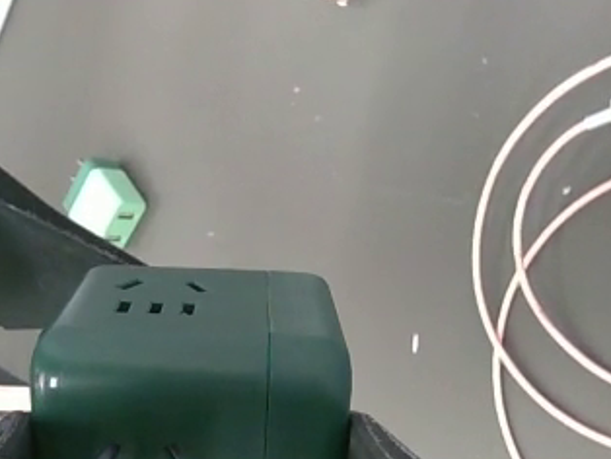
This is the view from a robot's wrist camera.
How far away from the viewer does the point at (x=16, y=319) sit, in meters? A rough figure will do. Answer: Approximately 0.22 m
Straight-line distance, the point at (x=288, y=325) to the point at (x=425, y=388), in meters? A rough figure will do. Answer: Approximately 0.22 m
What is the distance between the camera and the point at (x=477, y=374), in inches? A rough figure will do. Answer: Approximately 13 in
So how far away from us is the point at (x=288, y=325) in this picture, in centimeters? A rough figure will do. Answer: Approximately 14 cm
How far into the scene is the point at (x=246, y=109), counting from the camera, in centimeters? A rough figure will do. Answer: Approximately 42 cm
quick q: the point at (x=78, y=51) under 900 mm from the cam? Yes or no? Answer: Yes
